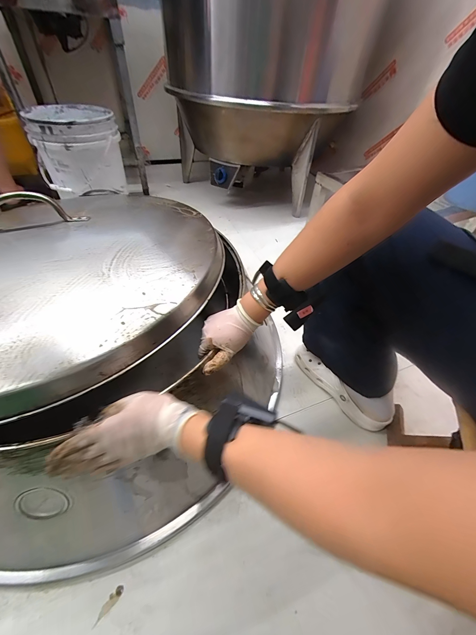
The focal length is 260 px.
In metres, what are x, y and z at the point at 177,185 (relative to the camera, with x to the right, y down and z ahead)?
(-0.324, -0.706, 1.389)

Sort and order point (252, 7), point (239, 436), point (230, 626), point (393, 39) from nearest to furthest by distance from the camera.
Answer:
point (239, 436) < point (230, 626) < point (252, 7) < point (393, 39)

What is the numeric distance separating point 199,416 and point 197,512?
0.28 meters

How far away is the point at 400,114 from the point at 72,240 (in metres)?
1.41

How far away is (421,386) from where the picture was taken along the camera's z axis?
653 mm

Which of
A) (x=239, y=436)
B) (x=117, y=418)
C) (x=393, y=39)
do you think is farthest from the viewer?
(x=393, y=39)

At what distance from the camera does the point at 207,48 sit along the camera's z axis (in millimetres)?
945

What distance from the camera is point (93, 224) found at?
47.3 centimetres

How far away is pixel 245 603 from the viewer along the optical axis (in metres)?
0.39

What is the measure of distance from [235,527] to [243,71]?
4.728 ft

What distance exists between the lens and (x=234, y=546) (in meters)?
0.43

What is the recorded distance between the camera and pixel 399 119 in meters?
1.13

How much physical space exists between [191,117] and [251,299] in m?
0.99

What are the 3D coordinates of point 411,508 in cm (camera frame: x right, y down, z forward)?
(9.9, 10.9, 14.8)

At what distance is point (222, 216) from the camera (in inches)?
45.72

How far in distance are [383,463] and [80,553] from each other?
1.562ft

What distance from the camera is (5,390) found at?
294 millimetres

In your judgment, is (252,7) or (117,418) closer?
(117,418)

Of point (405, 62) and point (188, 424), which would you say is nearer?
point (188, 424)

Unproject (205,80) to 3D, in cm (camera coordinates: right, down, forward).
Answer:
(-12.7, -91.7, 100.3)

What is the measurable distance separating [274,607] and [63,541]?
0.33 meters

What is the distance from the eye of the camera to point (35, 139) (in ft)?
2.67

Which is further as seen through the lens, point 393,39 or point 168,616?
point 393,39
